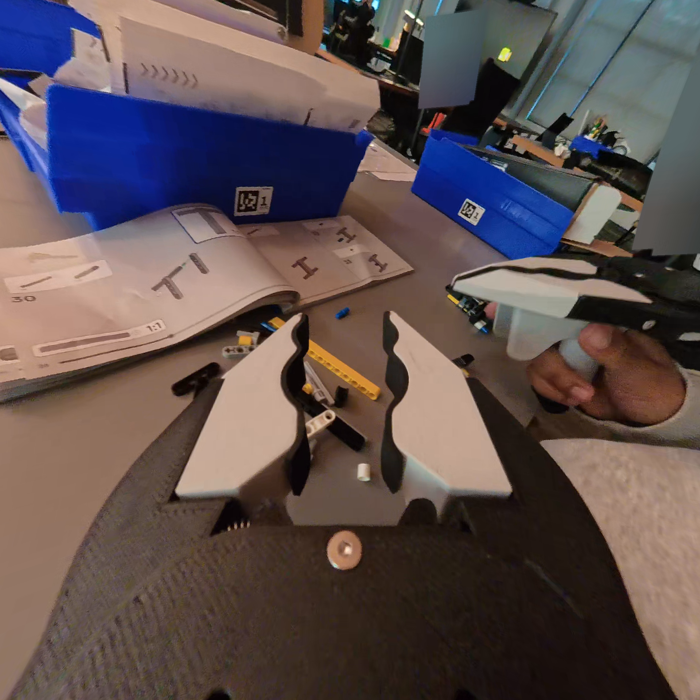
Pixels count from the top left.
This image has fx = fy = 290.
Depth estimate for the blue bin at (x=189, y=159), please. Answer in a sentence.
In camera coordinates, the blue bin at (x=189, y=159) has a depth of 0.229 meters.
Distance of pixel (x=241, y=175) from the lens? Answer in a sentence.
Seen from the camera, pixel (x=241, y=175) lies at a depth of 0.266 meters.
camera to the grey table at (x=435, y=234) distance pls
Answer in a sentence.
The depth at the grey table at (x=435, y=234) is 0.480 meters.
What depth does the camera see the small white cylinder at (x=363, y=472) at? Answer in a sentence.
The camera is separated from the small white cylinder at (x=363, y=472) by 0.175 meters.
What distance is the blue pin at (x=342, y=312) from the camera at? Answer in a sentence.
The range from the camera to the blue pin at (x=342, y=312) is 0.268 meters.
